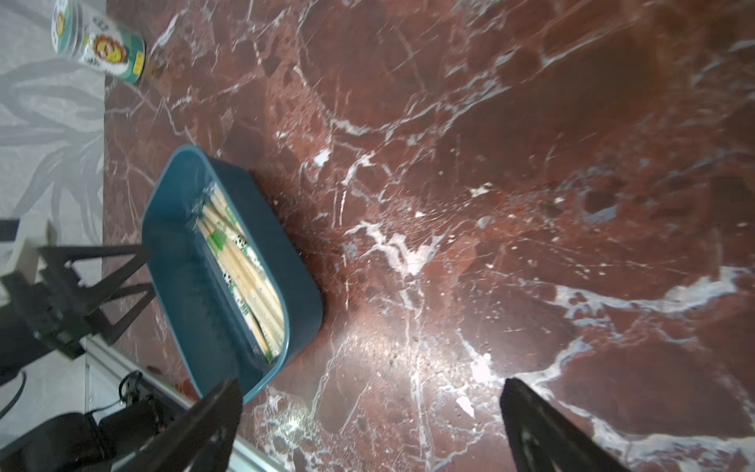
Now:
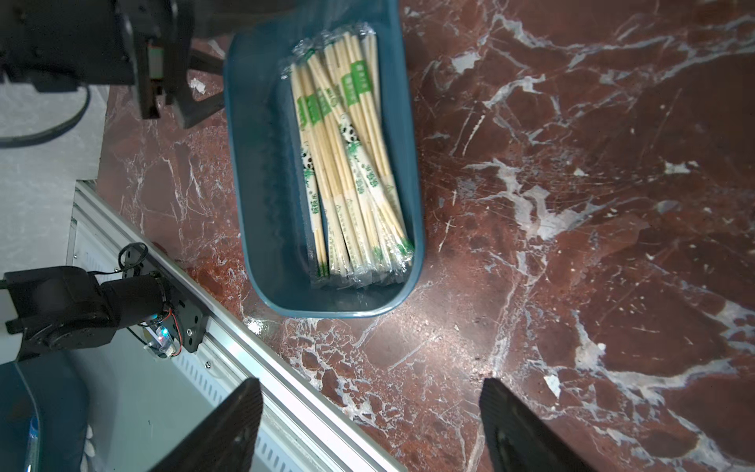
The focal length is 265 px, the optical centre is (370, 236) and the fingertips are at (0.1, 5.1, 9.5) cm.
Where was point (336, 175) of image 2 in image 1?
[246, 276]
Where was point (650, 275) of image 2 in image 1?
[496, 281]
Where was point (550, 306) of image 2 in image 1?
[438, 331]
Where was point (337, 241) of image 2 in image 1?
[265, 326]
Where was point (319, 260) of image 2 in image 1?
[263, 350]
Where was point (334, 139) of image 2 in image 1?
[236, 251]
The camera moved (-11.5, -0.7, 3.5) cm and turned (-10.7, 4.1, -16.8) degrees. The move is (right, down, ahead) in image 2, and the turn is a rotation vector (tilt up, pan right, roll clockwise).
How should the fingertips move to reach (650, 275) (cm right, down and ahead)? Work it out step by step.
Same point in image 1: (496, 281)
Lens distortion: small
Corrected for the turn = (496, 281) rotated by (10.7, -4.1, 16.8) degrees = (461, 261)
Shift in x = 461 - 650 = -189 px
Pixels from centre = 461 - 370 = 91 px
Depth = (focal length × move right - pixels from centre × move ahead) / shift = (265 × (-11.5) - 91 × 3.5) / (-189) = (-3047.5 - 318.5) / (-189) = -3366 / (-189) = 17.8 cm
Right of the camera ≈ 18.9 cm
Down from the camera ≈ 2.4 cm
Offset = (right, down, depth) - fingertips = (18.9, 2.4, 17.8) - (0.1, 5.1, 9.5) = (18.8, -2.7, 8.3) cm
Between the fingers? no
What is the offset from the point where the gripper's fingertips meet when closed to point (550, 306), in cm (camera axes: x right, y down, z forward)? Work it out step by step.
Same point in image 1: (438, 331)
Lens distortion: small
Corrected for the turn = (438, 331) rotated by (10.7, -4.1, 16.8) degrees = (394, 290)
Shift in x = 394 - 550 = -156 px
Pixels from centre = 394 - 370 = 24 px
Depth = (focal length × move right - pixels from centre × move ahead) / shift = (265 × (-11.5) - 24 × 3.5) / (-156) = (-3047.5 - 84) / (-156) = -3131.5 / (-156) = 20.1 cm
Right of the camera ≈ 13.7 cm
Down from the camera ≈ 4.9 cm
Offset = (right, down, depth) - fingertips = (13.7, 4.9, 20.1) - (0.1, 5.1, 9.5) = (13.6, -0.2, 10.6) cm
Between the fingers? no
